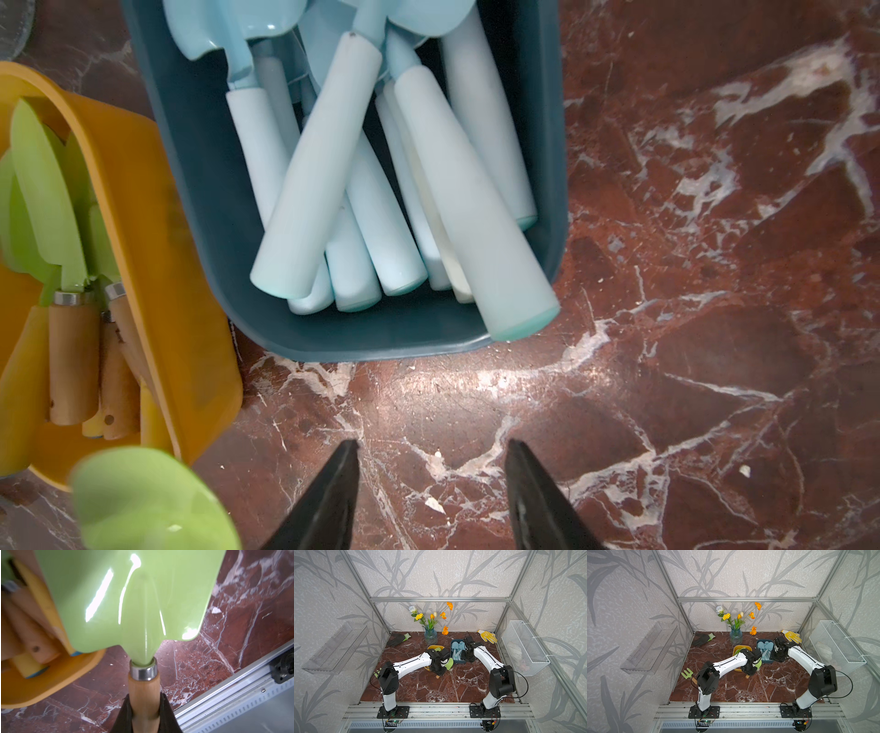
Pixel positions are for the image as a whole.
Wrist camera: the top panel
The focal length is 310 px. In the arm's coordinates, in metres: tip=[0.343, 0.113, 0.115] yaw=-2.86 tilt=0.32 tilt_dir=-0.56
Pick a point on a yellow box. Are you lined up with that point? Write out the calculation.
Yellow box: pixel (157, 238)
Going straight down, the gripper lands at: (469, 320)
Offset right in the image: about -0.180 m
Offset up in the image: about 0.049 m
Image right, in the arm's axes = (cos(yaw), sin(yaw)) = (cos(-2.86), sin(-2.86)) = (-0.961, -0.278)
Image up, in the arm's axes = (-sin(yaw), cos(yaw)) = (0.278, -0.961)
Move = offset right * image right + offset up * image up = -0.180 * (-0.961, -0.278) + 0.049 * (0.278, -0.961) = (0.187, 0.003) m
Goal = tip + move = (0.343, 0.113) + (0.187, 0.003) = (0.530, 0.116) m
Length of the move = sqrt(0.187^2 + 0.003^2) = 0.187 m
Lined up (within 0.02 m)? 0.187 >= 0.02, so no
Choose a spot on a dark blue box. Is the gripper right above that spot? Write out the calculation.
Dark blue box: pixel (200, 166)
Going straight down, the gripper lands at: (469, 320)
Offset right in the image: about -0.131 m
Offset up in the image: about 0.085 m
Image right, in the arm's axes = (cos(yaw), sin(yaw)) = (cos(-2.86), sin(-2.86)) = (-0.961, -0.278)
Image up, in the arm's axes = (-sin(yaw), cos(yaw)) = (0.278, -0.961)
Move = offset right * image right + offset up * image up = -0.131 * (-0.961, -0.278) + 0.085 * (0.278, -0.961) = (0.150, -0.045) m
Goal = tip + move = (0.343, 0.113) + (0.150, -0.045) = (0.493, 0.068) m
Length of the move = sqrt(0.150^2 + (-0.045)^2) = 0.157 m
Lined up (within 0.02 m)? 0.157 >= 0.02, so no
